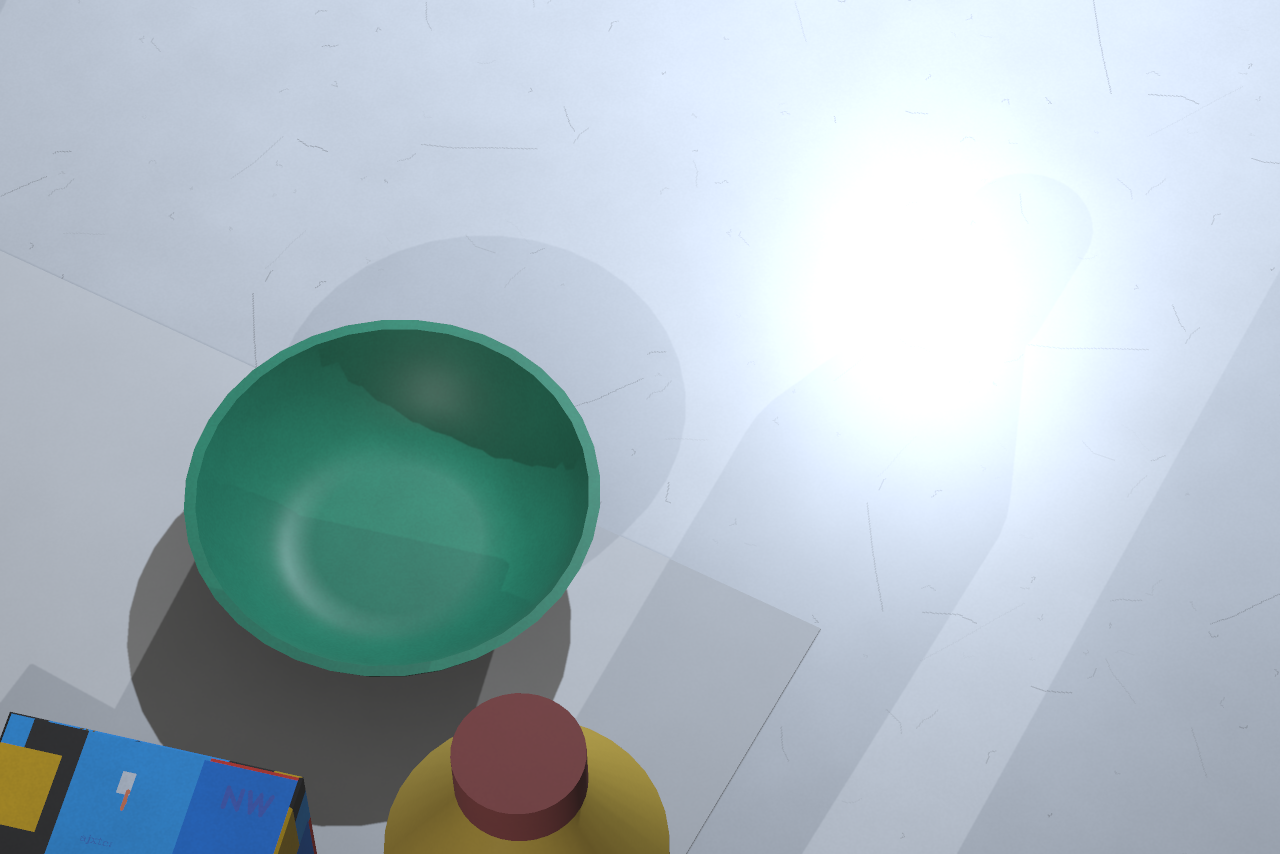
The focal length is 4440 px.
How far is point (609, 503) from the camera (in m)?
1.174
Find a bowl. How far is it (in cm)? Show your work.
Pixel: (392, 498)
Edge pixels: (184, 498), (599, 498)
Span in the image = 599 - 184 = 415 px
Physical span ~ 10.7 cm
Distance = focal length * physical span / span in the image = 4440 * 10.7 / 415 = 114.5 cm
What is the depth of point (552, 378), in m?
1.196
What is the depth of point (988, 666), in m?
1.146
